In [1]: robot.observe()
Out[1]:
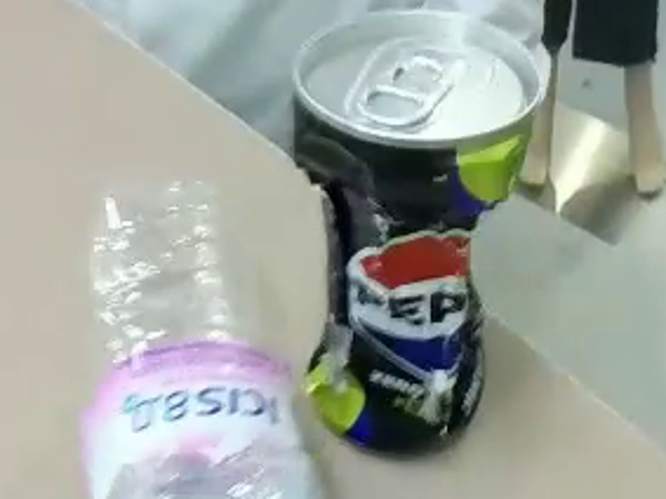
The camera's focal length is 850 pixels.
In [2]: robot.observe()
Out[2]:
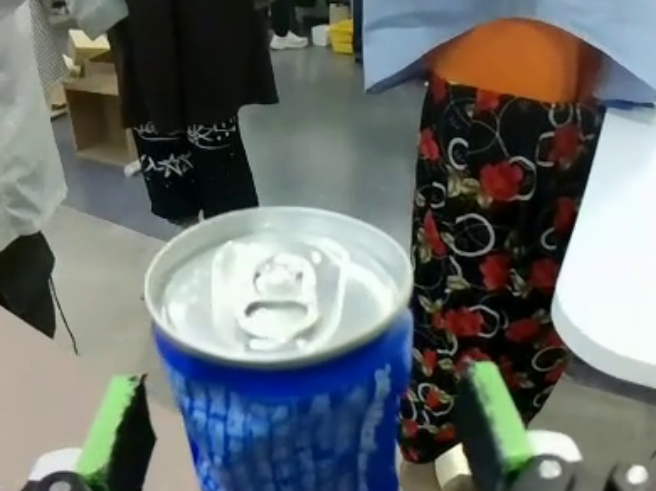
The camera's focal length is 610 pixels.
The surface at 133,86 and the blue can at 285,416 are 55.1 inches apart.
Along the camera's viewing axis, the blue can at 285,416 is 4.0 inches out.
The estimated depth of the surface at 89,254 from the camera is 76.5 inches.
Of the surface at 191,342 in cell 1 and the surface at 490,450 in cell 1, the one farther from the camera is the surface at 490,450 in cell 1.
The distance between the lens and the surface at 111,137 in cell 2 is 99.2 inches.
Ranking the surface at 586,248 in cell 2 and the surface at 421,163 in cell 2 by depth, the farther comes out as the surface at 421,163 in cell 2.
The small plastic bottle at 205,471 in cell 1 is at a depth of 7.1 inches.
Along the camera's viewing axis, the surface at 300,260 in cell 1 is 11.3 inches out.
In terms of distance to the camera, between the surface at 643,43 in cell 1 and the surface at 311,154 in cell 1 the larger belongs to the surface at 643,43 in cell 1.
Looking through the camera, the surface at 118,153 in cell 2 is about 99.0 inches away.
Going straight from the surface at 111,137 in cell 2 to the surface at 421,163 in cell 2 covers 84.2 inches.
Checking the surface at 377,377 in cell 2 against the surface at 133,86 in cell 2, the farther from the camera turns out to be the surface at 133,86 in cell 2.
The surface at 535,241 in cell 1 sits 57.6 inches from the camera.
